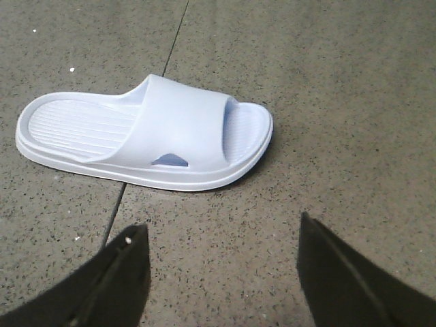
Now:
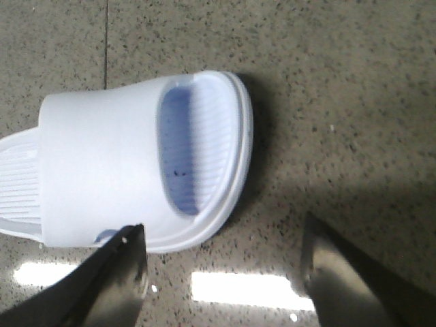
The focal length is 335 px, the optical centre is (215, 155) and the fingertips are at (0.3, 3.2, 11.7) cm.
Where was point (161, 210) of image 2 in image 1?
[214, 151]
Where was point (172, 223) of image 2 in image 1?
[216, 161]
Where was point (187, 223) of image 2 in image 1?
[225, 165]
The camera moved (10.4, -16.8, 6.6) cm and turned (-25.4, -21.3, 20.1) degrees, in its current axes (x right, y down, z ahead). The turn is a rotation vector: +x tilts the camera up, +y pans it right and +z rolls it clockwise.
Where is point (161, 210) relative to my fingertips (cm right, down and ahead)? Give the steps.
Same point in image 1: (214, 151)
Lens distortion: small
Corrected for the turn = (214, 151) rotated by (25.4, 21.3, -20.1) degrees = (320, -38)
Disparity in y = -38 − 210 = -248 px
Pixels from centre = -38 − 155 = -193 px
Depth = (focal length × move down − pixels from centre × move ahead) / disparity = (335 × (-16.8) − (-193) × 6.6) / (-248) = (-5628 − (-1273.8)) / (-248) = -4354.2 / (-248) = 17.6 cm
Right of the camera = (x − centre x) × depth / focal length = (161 − 215) × 17.6 / 335 = -2.8 cm
Down from the camera = (y − centre y) × depth / focal length = (210 − 155) × 17.6 / 335 = 2.9 cm
From the fingertips = (right, down, depth) − fingertips = (-2.8, 2.9, 17.6) − (0.3, 3.2, 11.7) = (-3.1, -0.3, 5.9) cm
Between the fingers? no
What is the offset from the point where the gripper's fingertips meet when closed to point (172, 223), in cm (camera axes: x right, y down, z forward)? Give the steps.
Same point in image 1: (216, 161)
Lens distortion: small
Corrected for the turn = (216, 161) rotated by (25.4, 21.3, -20.1) degrees = (326, -27)
Disparity in y = -27 − 223 = -250 px
Pixels from centre = -27 − 155 = -182 px
Depth = (focal length × move down − pixels from centre × move ahead) / disparity = (335 × (-16.8) − (-182) × 6.6) / (-250) = (-5628 − (-1201.2)) / (-250) = -4426.8 / (-250) = 17.7 cm
Right of the camera = (x − centre x) × depth / focal length = (172 − 215) × 17.7 / 335 = -2.3 cm
Down from the camera = (y − centre y) × depth / focal length = (223 − 155) × 17.7 / 335 = 3.6 cm
From the fingertips = (right, down, depth) − fingertips = (-2.3, 3.6, 17.7) − (0.3, 3.2, 11.7) = (-2.6, 0.4, 6.0) cm
Between the fingers? no
